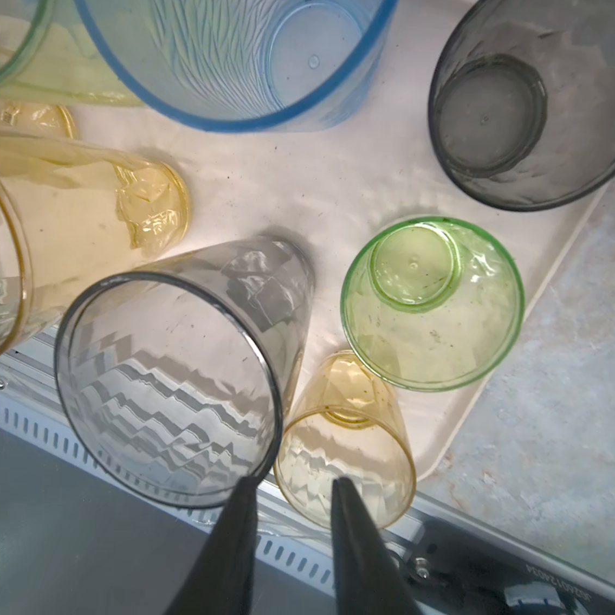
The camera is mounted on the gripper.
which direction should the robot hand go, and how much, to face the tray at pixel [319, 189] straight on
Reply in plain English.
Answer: 1.1cm to the right and 3.9cm up, then it's aligned.
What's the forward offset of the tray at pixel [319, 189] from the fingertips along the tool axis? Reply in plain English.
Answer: About 16.8cm, forward only.
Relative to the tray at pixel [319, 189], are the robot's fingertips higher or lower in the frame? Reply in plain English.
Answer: In the frame, the robot's fingertips appear lower than the tray at pixel [319, 189].
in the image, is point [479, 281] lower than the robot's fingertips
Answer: No.
